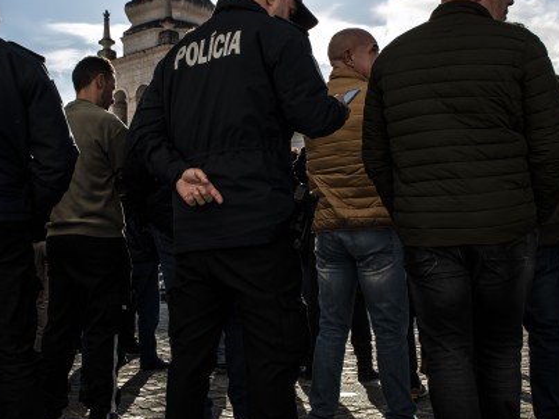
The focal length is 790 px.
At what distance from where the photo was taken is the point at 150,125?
3.40m

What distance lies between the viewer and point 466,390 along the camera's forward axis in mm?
3173

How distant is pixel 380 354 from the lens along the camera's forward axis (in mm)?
4168

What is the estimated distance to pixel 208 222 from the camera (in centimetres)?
316

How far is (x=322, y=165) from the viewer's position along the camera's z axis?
14.0ft

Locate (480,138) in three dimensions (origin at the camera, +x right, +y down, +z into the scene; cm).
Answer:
(78, -28, 315)

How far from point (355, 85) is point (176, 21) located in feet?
101

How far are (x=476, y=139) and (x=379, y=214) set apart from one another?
3.22 ft

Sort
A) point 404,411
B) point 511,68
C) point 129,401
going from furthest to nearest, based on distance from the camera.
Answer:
point 129,401, point 404,411, point 511,68

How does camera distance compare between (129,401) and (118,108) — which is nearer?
(129,401)

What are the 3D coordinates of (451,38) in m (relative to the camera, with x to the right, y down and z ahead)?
(0.69, -0.69, 3.23)

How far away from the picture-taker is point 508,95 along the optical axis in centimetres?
316

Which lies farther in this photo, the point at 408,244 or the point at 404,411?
the point at 404,411

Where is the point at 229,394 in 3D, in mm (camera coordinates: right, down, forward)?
(-270, 997, 4206)

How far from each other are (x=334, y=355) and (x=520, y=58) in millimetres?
1790

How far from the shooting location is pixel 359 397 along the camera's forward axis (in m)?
5.32

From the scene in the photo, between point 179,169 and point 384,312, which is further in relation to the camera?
point 384,312

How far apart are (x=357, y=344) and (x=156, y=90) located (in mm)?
3131

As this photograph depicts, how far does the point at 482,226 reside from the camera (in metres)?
3.11

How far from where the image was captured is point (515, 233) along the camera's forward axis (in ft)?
10.3

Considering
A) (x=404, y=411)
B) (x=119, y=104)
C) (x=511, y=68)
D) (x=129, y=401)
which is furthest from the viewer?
(x=119, y=104)

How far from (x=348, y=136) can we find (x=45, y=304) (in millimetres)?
3868

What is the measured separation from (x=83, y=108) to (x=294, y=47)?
1652mm
